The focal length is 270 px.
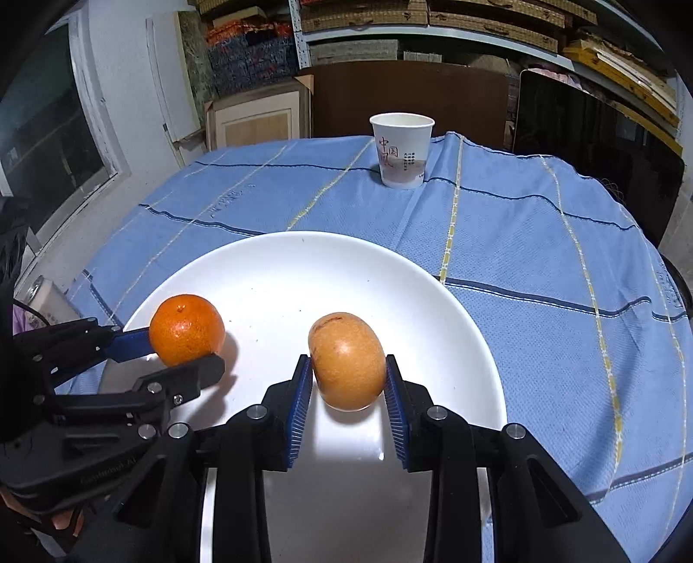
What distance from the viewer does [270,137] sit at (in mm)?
1063

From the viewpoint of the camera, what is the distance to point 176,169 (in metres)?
1.10

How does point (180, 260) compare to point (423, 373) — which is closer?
point (423, 373)

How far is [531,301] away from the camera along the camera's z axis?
0.18 meters

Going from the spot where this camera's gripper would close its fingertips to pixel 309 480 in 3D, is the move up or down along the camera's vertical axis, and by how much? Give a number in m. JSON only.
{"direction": "down", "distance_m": 0.061}

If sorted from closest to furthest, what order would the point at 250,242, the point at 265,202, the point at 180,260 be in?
1. the point at 250,242
2. the point at 180,260
3. the point at 265,202

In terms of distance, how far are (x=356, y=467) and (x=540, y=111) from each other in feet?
3.78

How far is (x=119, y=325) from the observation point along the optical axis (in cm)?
20.3

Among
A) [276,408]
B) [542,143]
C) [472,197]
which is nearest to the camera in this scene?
[276,408]

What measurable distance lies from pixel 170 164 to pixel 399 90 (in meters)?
1.18

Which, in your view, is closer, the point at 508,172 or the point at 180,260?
the point at 180,260

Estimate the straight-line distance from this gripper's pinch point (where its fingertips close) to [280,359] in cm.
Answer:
5.7

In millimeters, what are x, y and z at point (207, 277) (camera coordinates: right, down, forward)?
(-110, -14, 188)

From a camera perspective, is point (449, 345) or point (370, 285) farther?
point (370, 285)

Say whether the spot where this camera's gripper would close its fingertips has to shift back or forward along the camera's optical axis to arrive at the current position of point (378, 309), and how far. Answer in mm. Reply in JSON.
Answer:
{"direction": "forward", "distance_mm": 42}

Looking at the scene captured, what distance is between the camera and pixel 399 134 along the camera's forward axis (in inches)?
9.40

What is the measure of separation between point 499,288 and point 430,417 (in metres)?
0.16

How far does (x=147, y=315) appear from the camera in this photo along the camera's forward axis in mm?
164

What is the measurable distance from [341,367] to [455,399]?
70 millimetres

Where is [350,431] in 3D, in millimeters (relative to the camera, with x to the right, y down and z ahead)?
(1, 74, 132)

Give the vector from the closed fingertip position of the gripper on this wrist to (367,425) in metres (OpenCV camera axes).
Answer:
(0.010, 0.035, 0.004)

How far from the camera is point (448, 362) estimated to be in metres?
0.14

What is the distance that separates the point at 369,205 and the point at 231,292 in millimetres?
173

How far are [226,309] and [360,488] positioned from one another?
0.15 metres

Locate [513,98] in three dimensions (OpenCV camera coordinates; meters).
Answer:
(0.645, -0.770, 0.671)

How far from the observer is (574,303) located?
17.1 cm

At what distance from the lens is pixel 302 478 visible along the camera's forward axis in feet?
0.38
